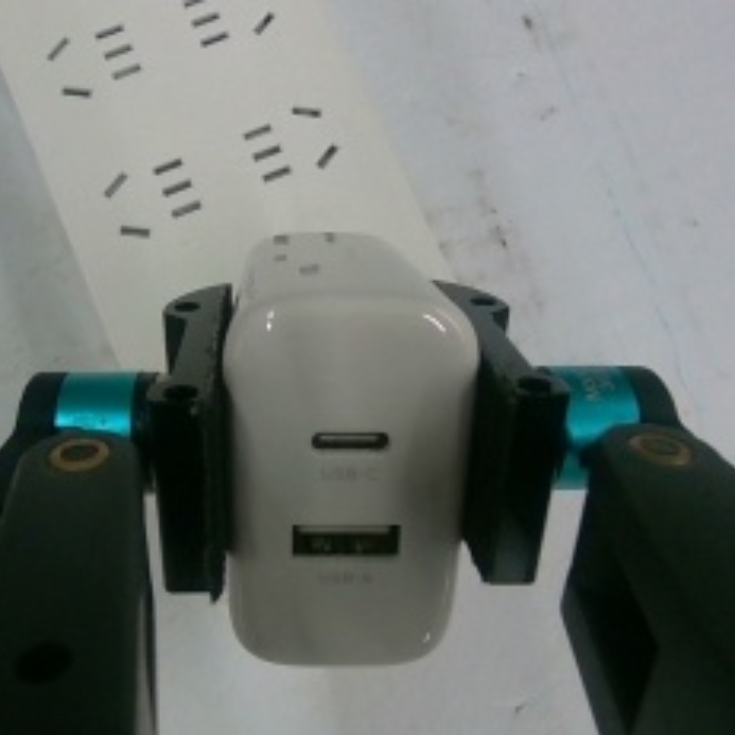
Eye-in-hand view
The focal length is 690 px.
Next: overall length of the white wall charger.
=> 0.062 m.
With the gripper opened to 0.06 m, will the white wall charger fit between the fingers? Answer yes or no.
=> Yes.
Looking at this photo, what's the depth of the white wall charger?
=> 0.084 m.
